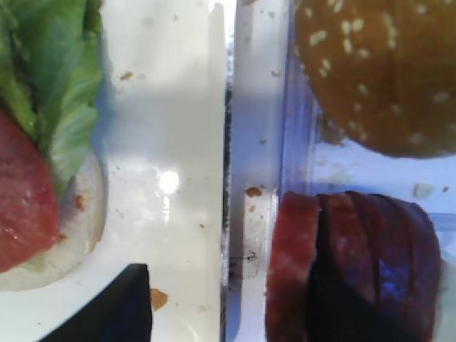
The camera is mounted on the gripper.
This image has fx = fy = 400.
Lateral shift needed to align the end effector with the upright meat patties? [millimetres]
right: 18 mm
